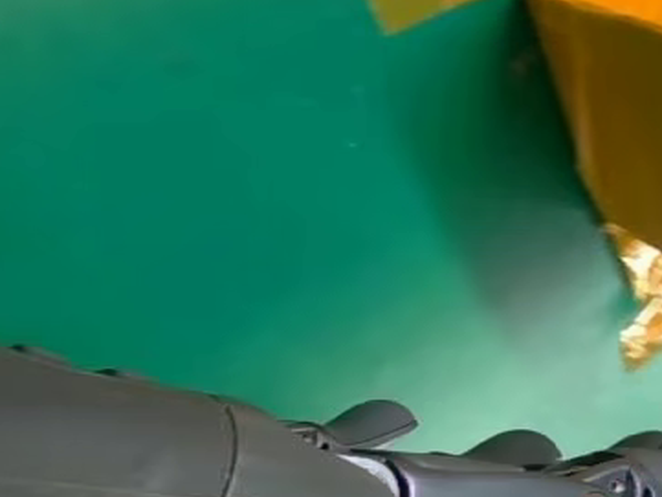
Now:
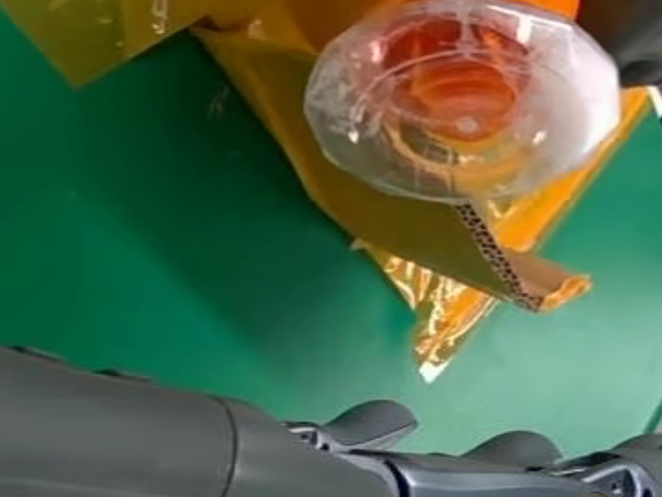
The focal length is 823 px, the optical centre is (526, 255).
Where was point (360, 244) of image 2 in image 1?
[609, 228]
